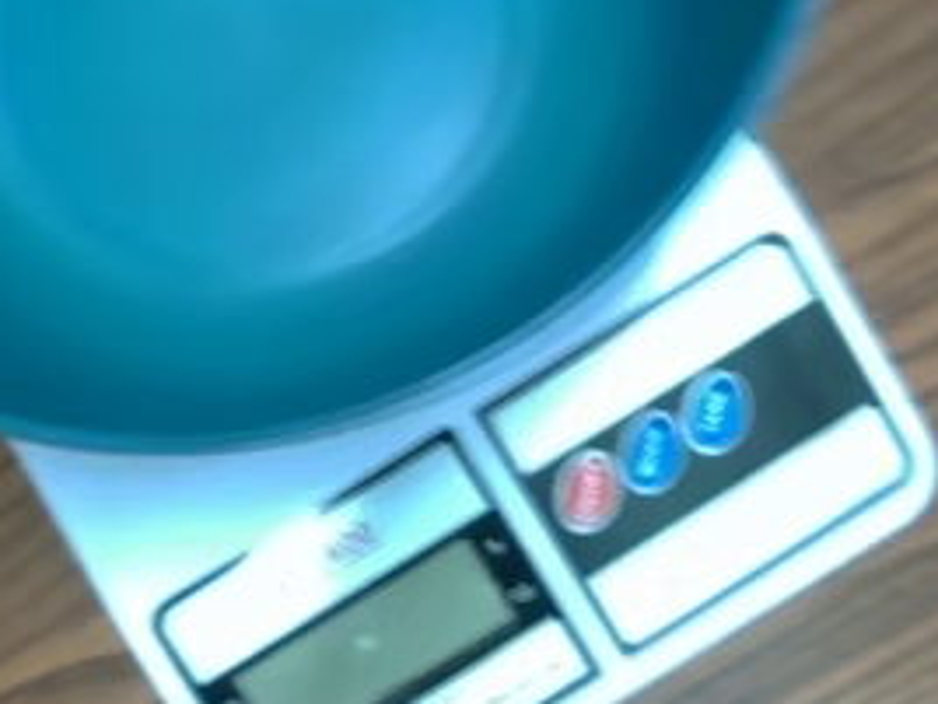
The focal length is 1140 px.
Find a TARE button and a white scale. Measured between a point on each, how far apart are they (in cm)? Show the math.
TARE button: at (719, 408), depth ≈ 21.6 cm
White scale: at (400, 586), depth ≈ 21.5 cm
Gap in the image plane ≈ 6.9 cm
Depth gap = 21.6 - 21.5 = 0.1 cm
Straight-line distance = sqrt(gap in the image plane^2 + depth gap^2) = sqrt(6.9^2 + 0.1^2) = 6.9 cm
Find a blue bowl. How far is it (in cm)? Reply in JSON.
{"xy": [152, 152], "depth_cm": 20.0}
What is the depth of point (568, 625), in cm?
21.7
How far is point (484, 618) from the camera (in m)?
0.216
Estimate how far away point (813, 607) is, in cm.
23.2
